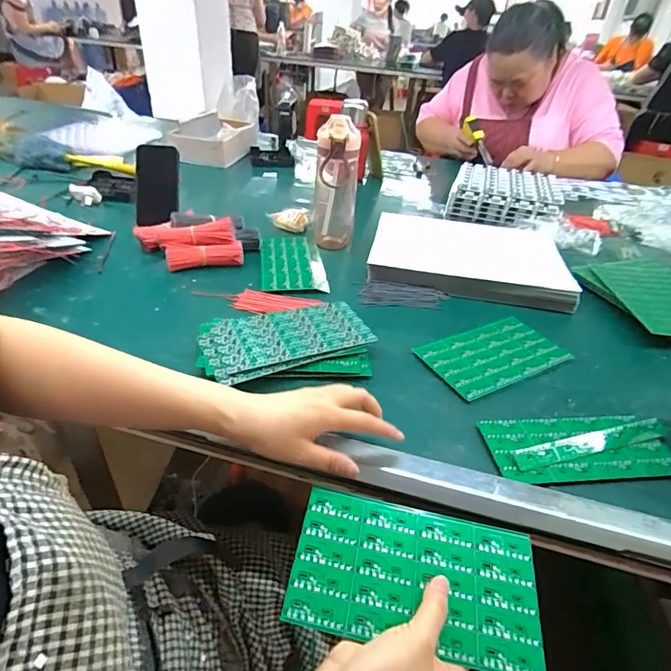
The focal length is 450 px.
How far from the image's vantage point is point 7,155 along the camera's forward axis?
105.9cm

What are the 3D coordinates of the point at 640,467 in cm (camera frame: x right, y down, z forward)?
(30.4, 13.2, 44.4)

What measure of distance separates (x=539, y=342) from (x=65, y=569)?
58.1 cm

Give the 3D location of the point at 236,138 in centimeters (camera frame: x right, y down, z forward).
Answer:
(-25.5, -51.2, 115.4)

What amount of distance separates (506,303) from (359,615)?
51.1 centimetres

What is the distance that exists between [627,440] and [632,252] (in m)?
0.566

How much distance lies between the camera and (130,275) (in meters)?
0.695

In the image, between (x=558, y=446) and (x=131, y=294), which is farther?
(x=131, y=294)

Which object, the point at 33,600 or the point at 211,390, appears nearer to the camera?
the point at 33,600

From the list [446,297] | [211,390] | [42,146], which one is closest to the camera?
[211,390]

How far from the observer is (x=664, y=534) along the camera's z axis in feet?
1.237

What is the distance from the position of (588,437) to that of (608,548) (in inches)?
4.89

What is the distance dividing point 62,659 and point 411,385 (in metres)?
0.404

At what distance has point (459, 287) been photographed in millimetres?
701

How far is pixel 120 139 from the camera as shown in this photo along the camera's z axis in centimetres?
152.7

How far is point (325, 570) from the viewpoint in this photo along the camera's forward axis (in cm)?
35.0

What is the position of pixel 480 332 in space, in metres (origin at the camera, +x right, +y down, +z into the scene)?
(0.203, -0.005, 0.624)

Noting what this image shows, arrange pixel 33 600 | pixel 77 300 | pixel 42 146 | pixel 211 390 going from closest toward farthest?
1. pixel 33 600
2. pixel 211 390
3. pixel 77 300
4. pixel 42 146

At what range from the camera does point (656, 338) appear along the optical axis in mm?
636

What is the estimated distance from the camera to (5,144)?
41.67 inches

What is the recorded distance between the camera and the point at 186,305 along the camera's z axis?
630mm

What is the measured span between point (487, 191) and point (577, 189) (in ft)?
1.274
